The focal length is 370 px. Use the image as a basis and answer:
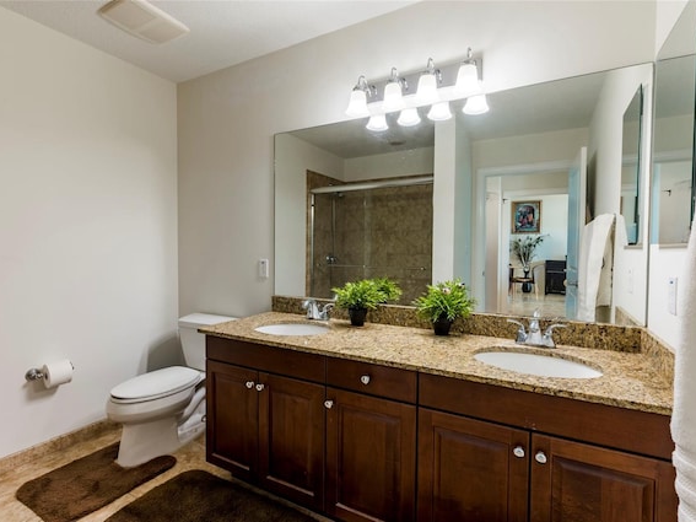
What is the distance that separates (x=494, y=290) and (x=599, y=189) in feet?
1.94

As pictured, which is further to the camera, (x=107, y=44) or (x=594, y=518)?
(x=107, y=44)

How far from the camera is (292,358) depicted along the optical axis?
1.57 metres

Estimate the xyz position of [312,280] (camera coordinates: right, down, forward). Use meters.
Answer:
(-0.22, 0.12, 2.27)

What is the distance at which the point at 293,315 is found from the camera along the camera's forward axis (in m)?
2.25

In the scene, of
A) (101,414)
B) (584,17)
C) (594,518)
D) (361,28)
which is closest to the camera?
(594,518)

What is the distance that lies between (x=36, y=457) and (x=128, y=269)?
1.16 m

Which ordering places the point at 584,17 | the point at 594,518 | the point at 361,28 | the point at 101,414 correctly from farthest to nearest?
the point at 101,414
the point at 361,28
the point at 584,17
the point at 594,518

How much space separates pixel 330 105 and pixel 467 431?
180 centimetres

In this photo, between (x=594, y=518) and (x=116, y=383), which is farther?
(x=116, y=383)

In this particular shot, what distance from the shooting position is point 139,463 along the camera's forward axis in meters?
2.03

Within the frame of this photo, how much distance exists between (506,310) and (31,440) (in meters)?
2.64

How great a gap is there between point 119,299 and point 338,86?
1.96 meters

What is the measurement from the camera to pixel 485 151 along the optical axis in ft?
5.78

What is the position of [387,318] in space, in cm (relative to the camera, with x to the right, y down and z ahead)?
(21, 31, 197)

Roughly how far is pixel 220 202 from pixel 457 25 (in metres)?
1.79

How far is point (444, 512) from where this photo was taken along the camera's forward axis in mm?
1243

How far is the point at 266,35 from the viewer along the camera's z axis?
213 centimetres

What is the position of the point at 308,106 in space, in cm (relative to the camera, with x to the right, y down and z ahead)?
(-24, -93, 222)

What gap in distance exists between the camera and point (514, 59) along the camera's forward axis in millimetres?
1657

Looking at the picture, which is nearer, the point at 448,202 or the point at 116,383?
the point at 448,202

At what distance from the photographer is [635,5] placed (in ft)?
4.65

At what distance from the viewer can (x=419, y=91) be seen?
1.81 m
